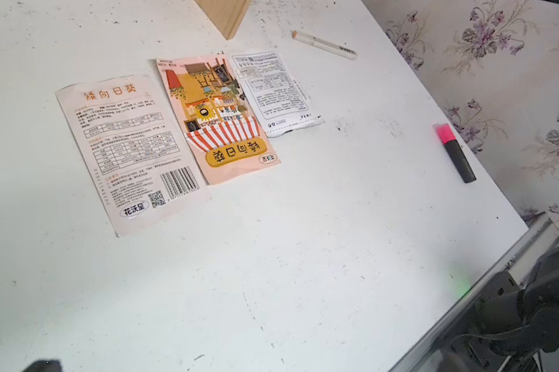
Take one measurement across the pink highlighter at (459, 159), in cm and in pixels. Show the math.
True size ≈ 10.8 cm
Opposite edges: (440, 124), (471, 181)
Size in pixels = √((471 - 440)² + (181 - 124)²) = 65 px
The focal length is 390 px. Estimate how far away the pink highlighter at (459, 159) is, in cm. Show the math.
Distance = focal length · true size / size in pixels = 390 · 10.8 / 65 = 64.8 cm
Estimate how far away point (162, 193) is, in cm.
42.2
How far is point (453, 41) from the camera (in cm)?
79.4
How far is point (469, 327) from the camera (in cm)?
50.4
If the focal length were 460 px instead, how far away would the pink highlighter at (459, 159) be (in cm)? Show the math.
Distance = focal length · true size / size in pixels = 460 · 10.8 / 65 = 76.4 cm
